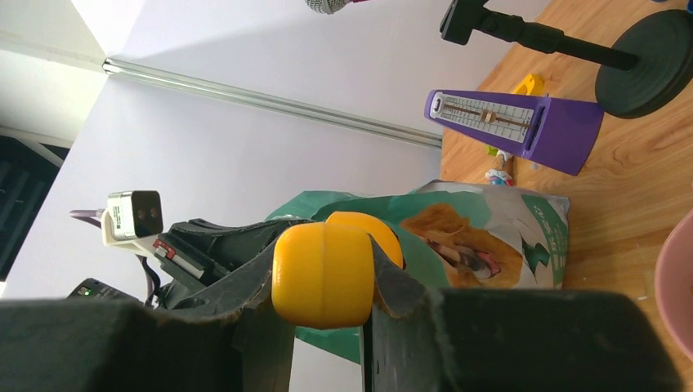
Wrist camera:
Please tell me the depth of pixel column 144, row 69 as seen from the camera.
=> 94.4 cm
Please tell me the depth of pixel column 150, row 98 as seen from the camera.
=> 94.1 cm
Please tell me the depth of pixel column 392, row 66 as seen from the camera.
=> 79.3 cm
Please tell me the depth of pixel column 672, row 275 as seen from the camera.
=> 26.3 cm
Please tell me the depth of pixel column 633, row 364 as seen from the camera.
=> 3.0 cm
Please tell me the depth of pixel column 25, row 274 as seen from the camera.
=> 75.4 cm
